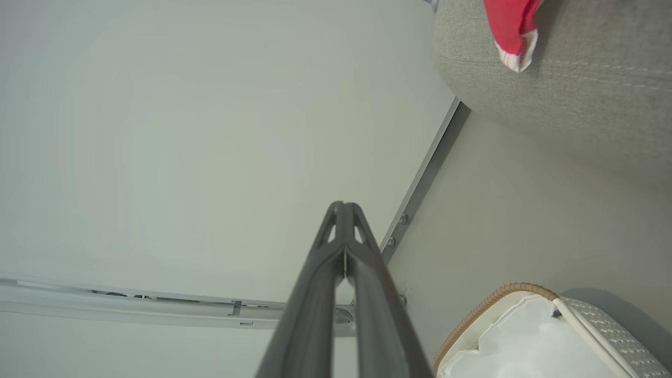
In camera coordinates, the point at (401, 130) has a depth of 26 in.
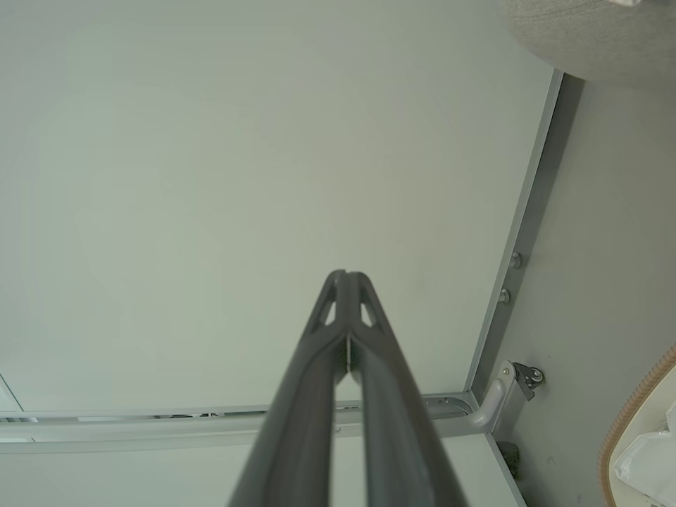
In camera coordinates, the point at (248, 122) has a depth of 23 in.
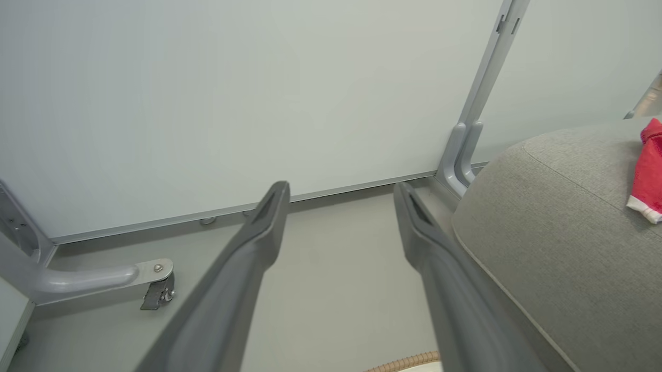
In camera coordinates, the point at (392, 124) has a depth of 24 in.
